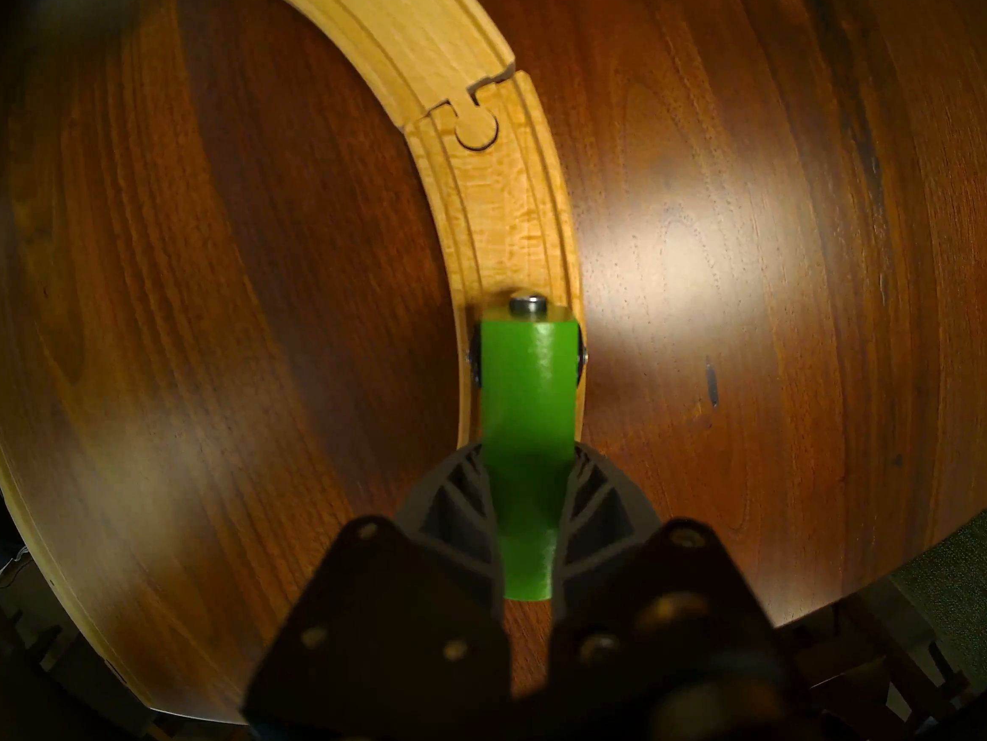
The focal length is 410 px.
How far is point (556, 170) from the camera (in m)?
0.118
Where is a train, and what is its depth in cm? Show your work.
Pixel: (529, 391)
Opposite edges: (482, 448), (574, 447)
Size in pixels = sqrt((574 - 482)^2 + (448 - 447)^2) = 92 px
Actual size: about 2.3 cm
Depth = focal length * actual size / size in pixels = 410 * 2.3 / 92 = 10.2 cm
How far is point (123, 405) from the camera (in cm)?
14.2
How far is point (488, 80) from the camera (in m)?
0.114
